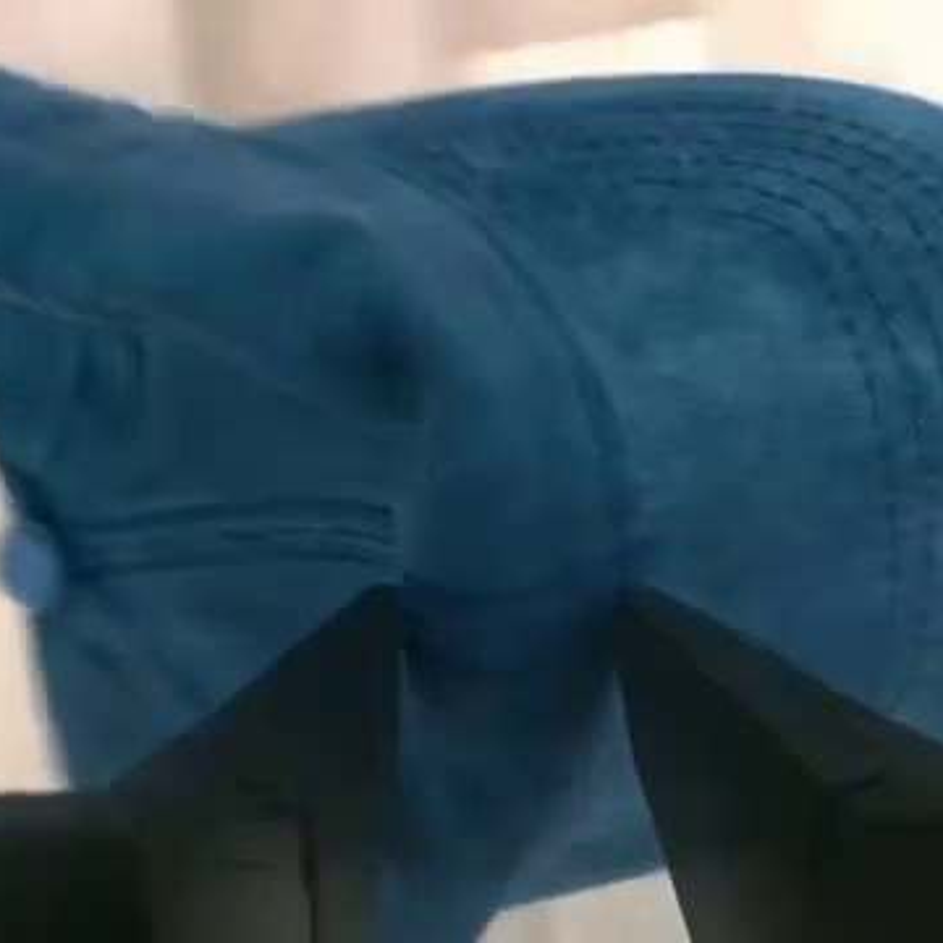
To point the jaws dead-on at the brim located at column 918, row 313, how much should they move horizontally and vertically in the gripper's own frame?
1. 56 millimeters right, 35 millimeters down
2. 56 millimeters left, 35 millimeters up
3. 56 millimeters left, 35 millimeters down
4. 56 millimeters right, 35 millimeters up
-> 4. 56 millimeters right, 35 millimeters up
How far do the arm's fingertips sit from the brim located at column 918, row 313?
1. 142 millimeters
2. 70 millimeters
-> 2. 70 millimeters
